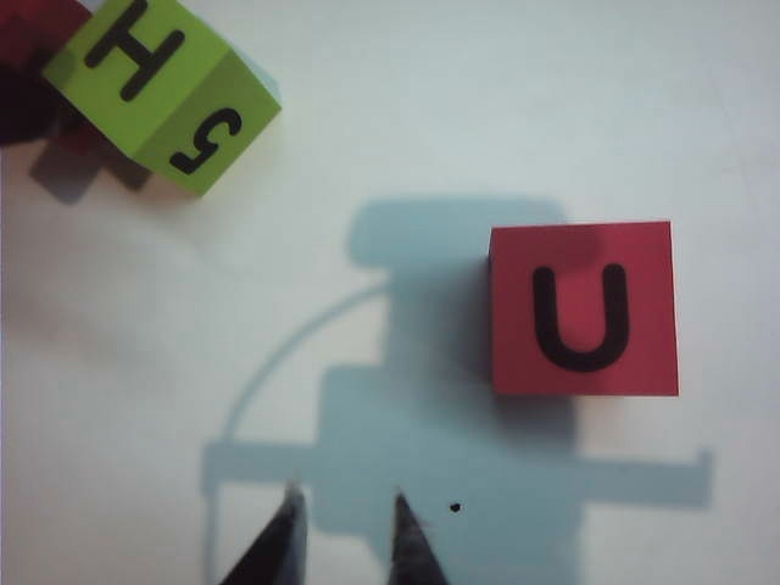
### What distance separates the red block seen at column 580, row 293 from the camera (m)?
0.162

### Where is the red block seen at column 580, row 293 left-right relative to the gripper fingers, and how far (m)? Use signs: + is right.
0.061

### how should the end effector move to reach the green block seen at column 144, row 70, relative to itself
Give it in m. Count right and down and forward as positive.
[-0.080, -0.047, 0.137]

